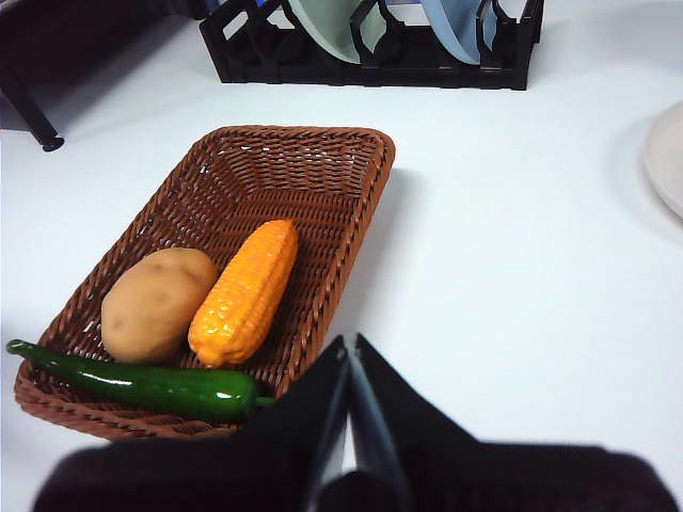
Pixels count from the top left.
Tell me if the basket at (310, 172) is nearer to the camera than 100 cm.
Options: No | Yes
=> Yes
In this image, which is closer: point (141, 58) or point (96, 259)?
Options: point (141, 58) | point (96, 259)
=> point (96, 259)
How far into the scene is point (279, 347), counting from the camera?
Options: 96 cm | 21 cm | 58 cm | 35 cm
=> 35 cm
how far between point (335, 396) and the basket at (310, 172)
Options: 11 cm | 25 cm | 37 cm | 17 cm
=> 37 cm
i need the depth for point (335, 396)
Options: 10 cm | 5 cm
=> 10 cm
